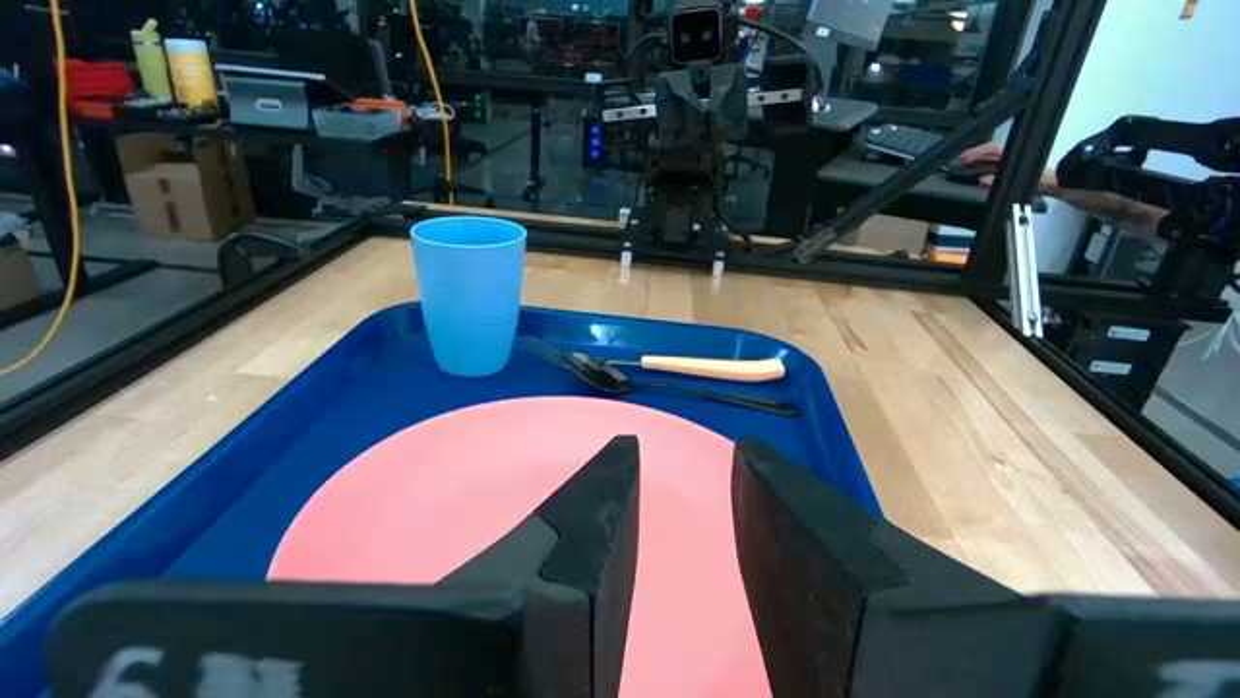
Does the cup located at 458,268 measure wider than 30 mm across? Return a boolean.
True
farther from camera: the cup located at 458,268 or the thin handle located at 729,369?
The thin handle.
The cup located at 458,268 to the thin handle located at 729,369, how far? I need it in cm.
Approximately 21.7 cm.
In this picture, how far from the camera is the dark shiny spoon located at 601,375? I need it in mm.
Approximately 467 mm.
